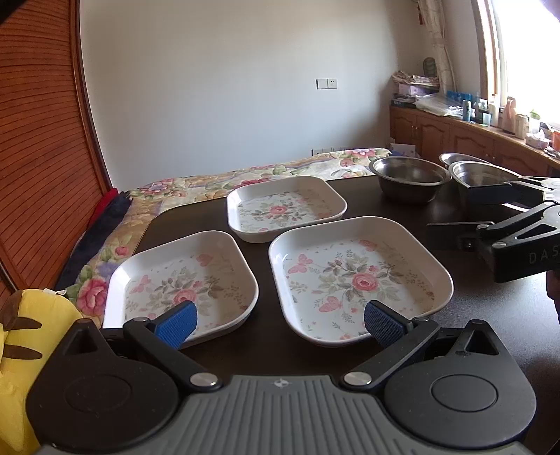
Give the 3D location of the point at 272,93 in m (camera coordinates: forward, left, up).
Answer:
(1.593, 0.088, 1.038)

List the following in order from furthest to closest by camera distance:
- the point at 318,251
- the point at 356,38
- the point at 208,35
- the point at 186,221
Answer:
the point at 356,38 → the point at 208,35 → the point at 186,221 → the point at 318,251

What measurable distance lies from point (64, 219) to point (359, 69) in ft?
6.592

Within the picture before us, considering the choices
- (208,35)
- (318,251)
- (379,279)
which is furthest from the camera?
(208,35)

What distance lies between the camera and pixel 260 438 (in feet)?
0.135

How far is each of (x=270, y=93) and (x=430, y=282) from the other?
1779mm

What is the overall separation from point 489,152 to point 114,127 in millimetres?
2325

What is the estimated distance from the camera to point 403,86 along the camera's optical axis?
154.8 cm

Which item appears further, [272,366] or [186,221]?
[186,221]

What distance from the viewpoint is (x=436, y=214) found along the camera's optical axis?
0.288 m

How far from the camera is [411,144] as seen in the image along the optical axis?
166.0cm

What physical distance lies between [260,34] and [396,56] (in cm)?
106.8

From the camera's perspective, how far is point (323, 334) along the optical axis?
0.173 meters

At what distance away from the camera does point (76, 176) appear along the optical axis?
692 millimetres

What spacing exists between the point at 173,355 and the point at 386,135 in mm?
2232

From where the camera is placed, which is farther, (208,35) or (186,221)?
(208,35)

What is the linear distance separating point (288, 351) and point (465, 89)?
6.580ft

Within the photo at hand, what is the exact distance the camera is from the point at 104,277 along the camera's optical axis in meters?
0.542

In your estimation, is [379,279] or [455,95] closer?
[379,279]

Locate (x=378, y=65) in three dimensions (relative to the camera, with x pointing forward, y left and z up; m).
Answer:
(1.570, -0.723, 1.372)

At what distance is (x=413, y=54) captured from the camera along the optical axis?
1.516m

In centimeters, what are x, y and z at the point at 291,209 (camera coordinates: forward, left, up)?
(32.8, -0.9, 4.3)

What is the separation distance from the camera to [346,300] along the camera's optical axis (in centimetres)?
19.5
